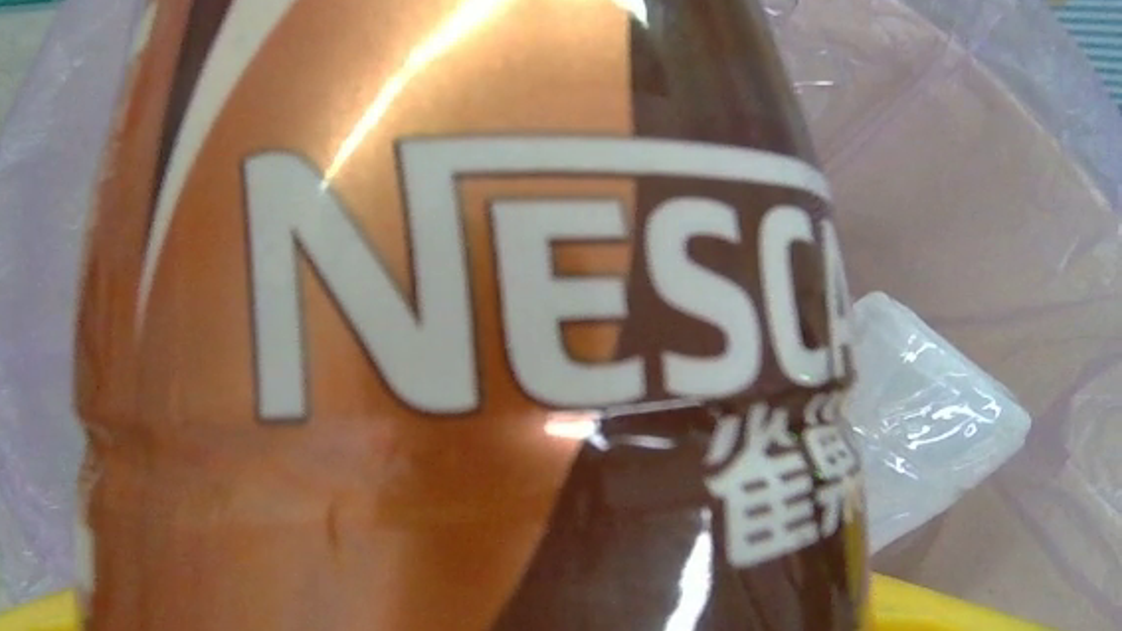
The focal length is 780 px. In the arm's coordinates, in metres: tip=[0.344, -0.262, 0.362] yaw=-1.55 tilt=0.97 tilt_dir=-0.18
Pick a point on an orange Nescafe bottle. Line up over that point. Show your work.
Orange Nescafe bottle: at (473, 465)
Where the gripper would land: (484, 579)
Error right in the image ≈ -0.013 m
Error up in the image ≈ 0.001 m
Image right, in the arm's axes = (cos(yaw), sin(yaw)) = (cos(-1.55), sin(-1.55)) = (0.021, -1.000)
Image up, in the arm's axes = (-sin(yaw), cos(yaw)) = (1.000, 0.021)
Move = error right × image right + error up × image up = -0.013 × (0.021, -1.000) + 0.001 × (1.000, 0.021) = (0.001, 0.013) m
Target = tip + move = (0.344, -0.262) + (0.001, 0.013) = (0.345, -0.249) m
Length of the move = √(0.001² + 0.013²) = 0.013 m
Lined up to begin with (within 0.02 m)? 0.013 < 0.02, so yes
